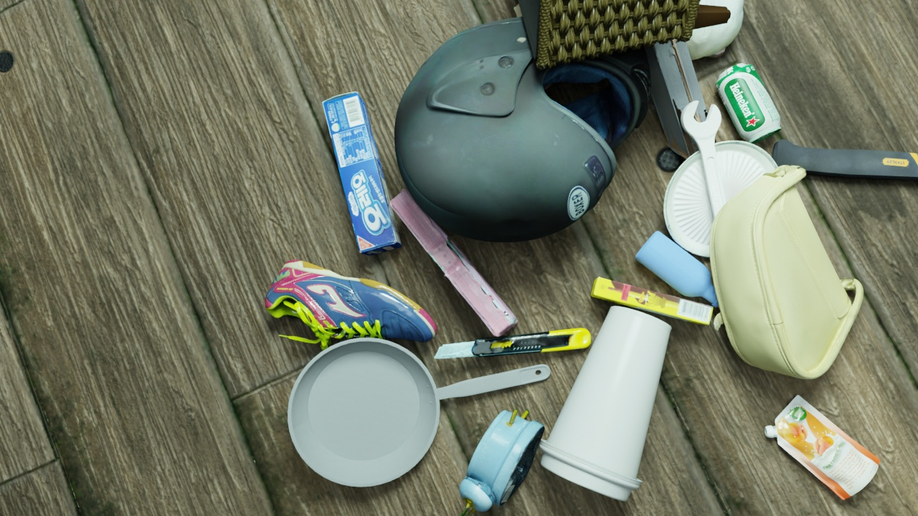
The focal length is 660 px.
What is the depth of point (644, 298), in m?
0.85
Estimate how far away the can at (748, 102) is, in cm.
87.3
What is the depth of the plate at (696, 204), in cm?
85.8
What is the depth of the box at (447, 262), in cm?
89.1
